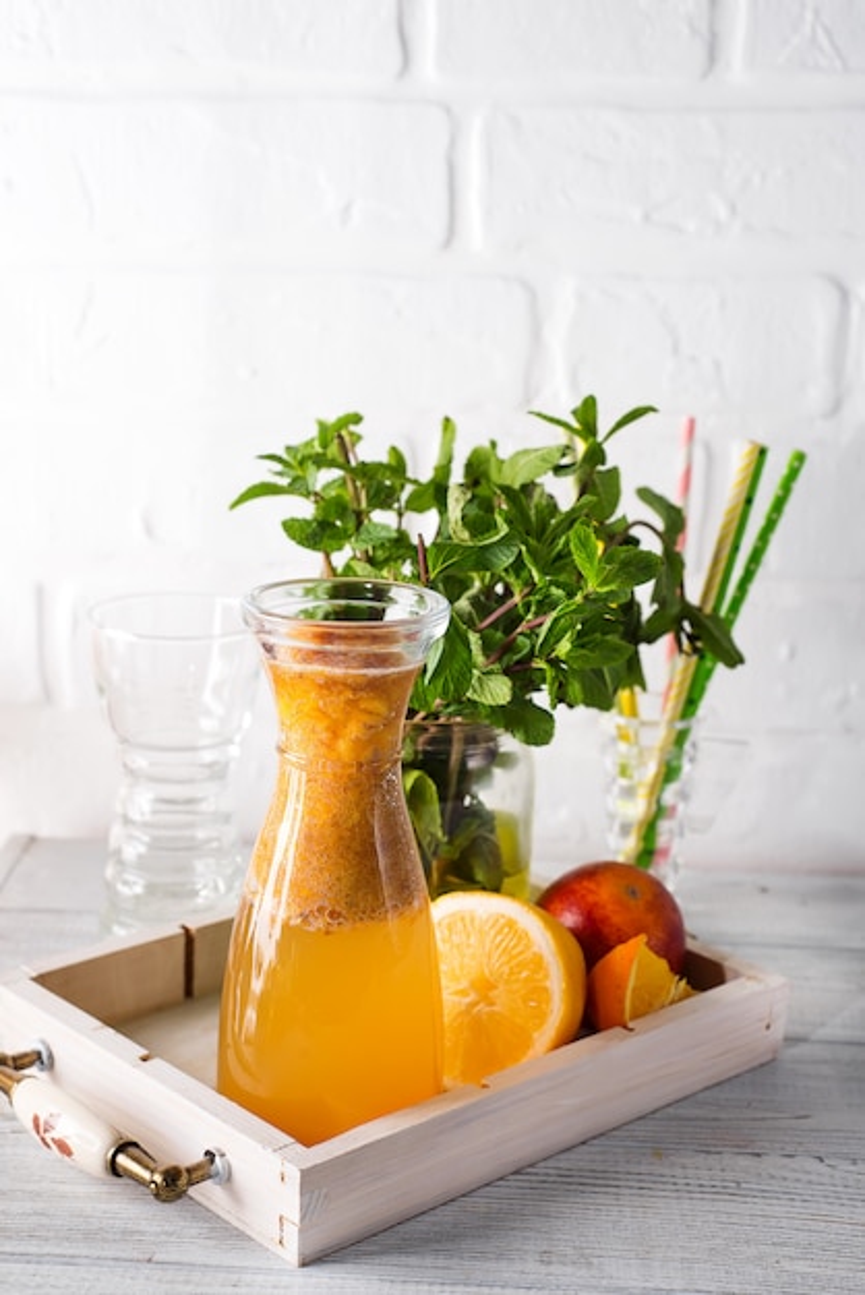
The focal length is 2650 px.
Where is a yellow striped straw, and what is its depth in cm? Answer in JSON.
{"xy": [731, 520], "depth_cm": 123.0}
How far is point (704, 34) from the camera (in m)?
1.301
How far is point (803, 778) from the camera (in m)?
1.395
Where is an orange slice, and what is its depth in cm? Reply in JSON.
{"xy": [503, 983], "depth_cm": 106.1}
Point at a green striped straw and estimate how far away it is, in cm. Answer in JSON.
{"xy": [731, 617], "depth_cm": 124.4}
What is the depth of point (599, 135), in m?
1.315
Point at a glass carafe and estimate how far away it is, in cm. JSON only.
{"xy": [334, 869], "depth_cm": 98.2}
